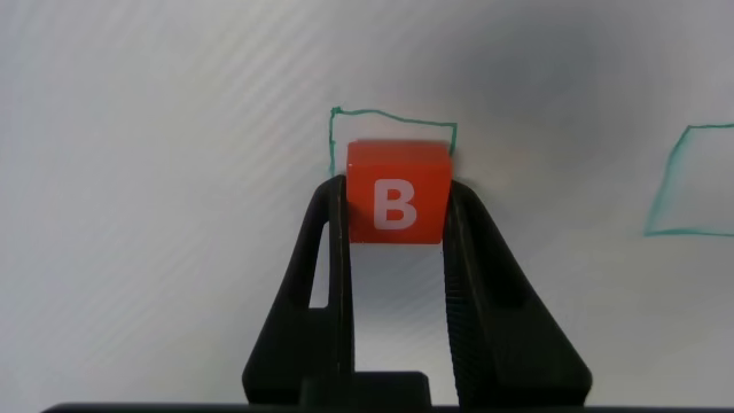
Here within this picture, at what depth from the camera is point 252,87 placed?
4.51 inches

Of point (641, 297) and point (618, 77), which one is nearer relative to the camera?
point (618, 77)

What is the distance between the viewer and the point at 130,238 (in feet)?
0.466

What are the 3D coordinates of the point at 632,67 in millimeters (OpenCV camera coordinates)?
(79, -40, 106)

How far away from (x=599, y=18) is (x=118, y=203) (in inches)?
6.57

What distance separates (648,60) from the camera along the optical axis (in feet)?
0.346

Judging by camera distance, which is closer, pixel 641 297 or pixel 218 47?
pixel 218 47

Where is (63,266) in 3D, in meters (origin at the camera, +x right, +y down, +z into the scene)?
(-0.122, 0.025, 0.150)

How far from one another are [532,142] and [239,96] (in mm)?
94

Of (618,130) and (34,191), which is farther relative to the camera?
(34,191)

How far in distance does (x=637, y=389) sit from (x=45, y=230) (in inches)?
10.15

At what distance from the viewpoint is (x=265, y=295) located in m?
0.151

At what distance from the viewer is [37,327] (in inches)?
6.55

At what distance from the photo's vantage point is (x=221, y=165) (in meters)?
0.127

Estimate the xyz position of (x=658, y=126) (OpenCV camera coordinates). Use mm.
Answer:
(93, -24, 114)

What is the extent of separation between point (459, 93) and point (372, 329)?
100mm

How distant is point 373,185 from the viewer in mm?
107

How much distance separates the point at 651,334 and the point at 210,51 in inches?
7.70

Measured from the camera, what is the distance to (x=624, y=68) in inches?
4.20

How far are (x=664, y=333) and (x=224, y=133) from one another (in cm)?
18.7

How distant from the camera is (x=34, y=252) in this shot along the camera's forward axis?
0.485 ft
